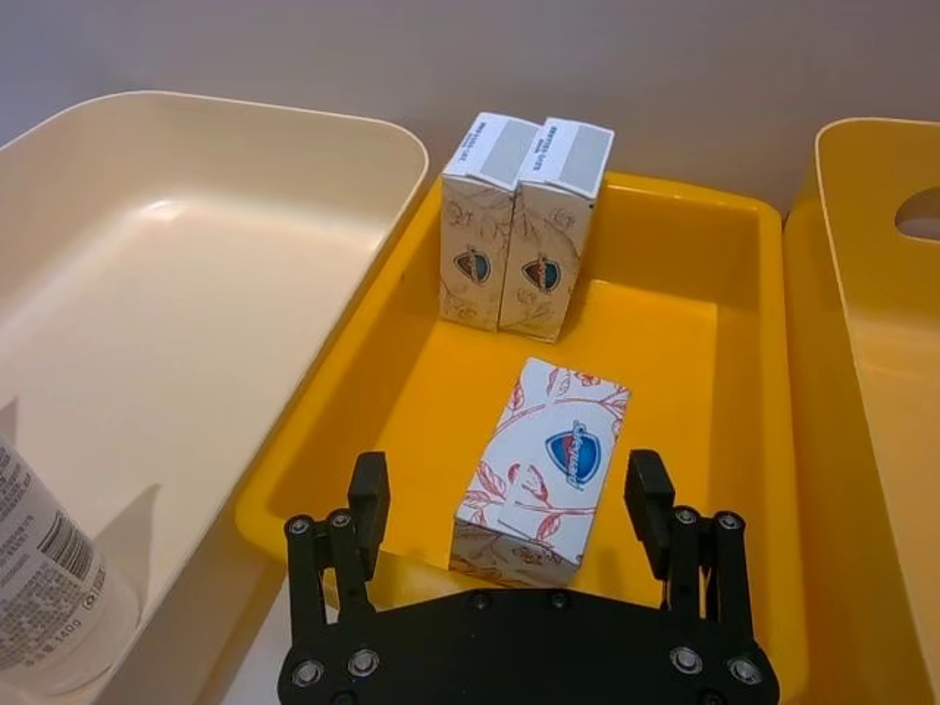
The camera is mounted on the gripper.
The carton at (563, 169) less wide than 4.5 cm?

yes

Work out how long the carton at (563, 169) is. Measure in cm. No need to be exact.

about 11 cm

what is distance of the carton at (563, 169) to the camera
Measure in cm. No need to be exact.

about 26 cm

